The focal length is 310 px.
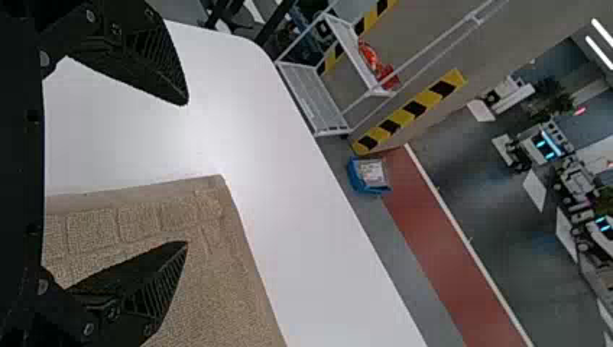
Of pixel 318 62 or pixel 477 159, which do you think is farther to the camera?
pixel 477 159

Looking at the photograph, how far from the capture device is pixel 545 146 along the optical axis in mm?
5575

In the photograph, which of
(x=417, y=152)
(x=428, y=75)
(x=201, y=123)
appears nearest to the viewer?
(x=201, y=123)

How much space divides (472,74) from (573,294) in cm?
402.4

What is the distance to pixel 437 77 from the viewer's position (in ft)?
5.75

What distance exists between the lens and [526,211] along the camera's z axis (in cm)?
460.7

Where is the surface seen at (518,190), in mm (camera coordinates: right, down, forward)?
(3389, 288, 4971)

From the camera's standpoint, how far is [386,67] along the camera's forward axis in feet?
5.79

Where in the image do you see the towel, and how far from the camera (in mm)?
(223, 288), 248 mm

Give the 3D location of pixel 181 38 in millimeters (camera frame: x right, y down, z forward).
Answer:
(-148, -159, 368)

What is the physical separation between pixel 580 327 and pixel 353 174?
3.59 metres

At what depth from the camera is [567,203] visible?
710.9 cm

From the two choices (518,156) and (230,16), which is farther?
(518,156)

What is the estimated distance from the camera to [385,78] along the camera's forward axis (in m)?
1.57

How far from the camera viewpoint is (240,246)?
0.27 meters

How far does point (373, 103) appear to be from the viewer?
1.98 metres

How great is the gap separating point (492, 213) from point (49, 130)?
159.78 inches

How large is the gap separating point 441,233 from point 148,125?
2558mm
